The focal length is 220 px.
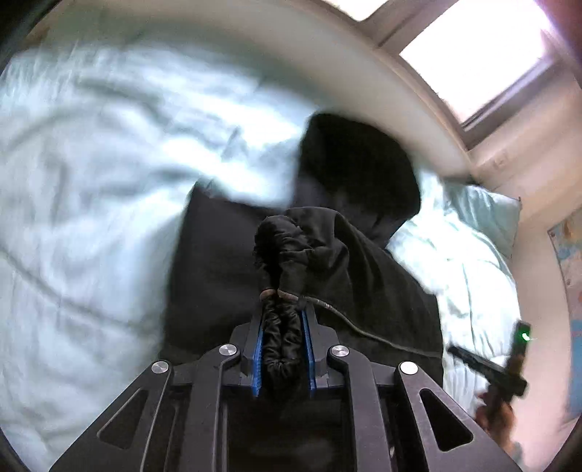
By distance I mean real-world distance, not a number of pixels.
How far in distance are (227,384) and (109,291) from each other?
7.43 inches

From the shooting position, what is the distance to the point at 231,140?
1.028ft

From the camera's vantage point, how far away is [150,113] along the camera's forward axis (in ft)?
0.794

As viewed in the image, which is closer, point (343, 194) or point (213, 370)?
point (213, 370)

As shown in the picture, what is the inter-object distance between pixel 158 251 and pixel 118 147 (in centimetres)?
15.5

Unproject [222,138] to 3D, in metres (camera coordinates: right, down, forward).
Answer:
(-0.098, -0.167, 0.305)

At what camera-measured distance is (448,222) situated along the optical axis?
2.180 feet

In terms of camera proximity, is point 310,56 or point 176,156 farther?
point 310,56

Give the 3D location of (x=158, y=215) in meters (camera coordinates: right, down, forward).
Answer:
(-0.143, -0.036, 0.220)

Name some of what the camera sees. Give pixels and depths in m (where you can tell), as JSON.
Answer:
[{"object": "green pillow", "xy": [487, 211]}, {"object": "duvet", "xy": [80, 218]}, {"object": "poster", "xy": [571, 261]}, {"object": "white headboard", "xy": [364, 80], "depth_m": 0.477}, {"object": "coat", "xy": [346, 254]}, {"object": "window", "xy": [484, 47]}]

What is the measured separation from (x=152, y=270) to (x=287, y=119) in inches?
15.54

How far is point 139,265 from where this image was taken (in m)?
0.193

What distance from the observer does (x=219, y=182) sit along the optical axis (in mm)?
280

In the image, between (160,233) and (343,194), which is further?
(343,194)

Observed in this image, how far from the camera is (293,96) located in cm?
45.5

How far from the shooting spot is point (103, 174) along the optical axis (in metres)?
0.188

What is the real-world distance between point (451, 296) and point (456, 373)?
220 millimetres

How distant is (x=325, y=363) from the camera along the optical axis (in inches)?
2.73
